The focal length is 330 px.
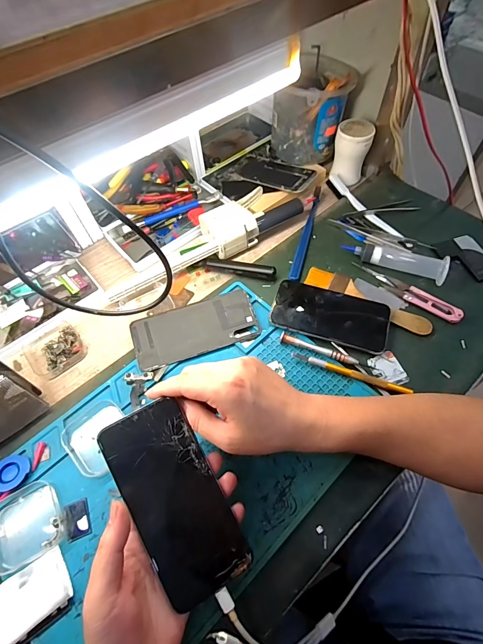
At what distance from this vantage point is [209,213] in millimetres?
474

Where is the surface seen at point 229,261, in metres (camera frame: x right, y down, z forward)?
(-0.017, -0.084, 0.467)

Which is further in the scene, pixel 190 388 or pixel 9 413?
pixel 9 413

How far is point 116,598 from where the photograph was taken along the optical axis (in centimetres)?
22.3

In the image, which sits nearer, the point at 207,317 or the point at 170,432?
the point at 170,432

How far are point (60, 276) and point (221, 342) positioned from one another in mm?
260

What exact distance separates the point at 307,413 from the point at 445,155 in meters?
1.125

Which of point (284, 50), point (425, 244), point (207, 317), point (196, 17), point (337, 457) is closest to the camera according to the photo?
point (196, 17)

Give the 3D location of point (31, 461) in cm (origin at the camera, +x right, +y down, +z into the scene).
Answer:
(-21.6, 14.4, 34.3)

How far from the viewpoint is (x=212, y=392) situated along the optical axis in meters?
0.269

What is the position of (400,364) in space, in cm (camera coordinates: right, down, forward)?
(18.7, 5.0, 39.1)

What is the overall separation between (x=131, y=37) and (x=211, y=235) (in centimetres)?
27.7

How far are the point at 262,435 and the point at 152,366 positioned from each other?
17.9 centimetres

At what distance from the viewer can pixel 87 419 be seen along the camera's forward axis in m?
0.363

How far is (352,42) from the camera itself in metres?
0.494

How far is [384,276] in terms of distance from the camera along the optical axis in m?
0.457

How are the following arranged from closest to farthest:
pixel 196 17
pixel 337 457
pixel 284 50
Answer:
pixel 196 17 → pixel 284 50 → pixel 337 457

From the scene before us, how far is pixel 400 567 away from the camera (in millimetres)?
488

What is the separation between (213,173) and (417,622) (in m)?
0.734

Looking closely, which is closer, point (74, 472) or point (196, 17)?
point (196, 17)

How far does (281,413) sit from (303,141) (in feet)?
1.510

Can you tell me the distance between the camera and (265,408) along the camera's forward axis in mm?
271

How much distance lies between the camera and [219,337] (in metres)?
0.411
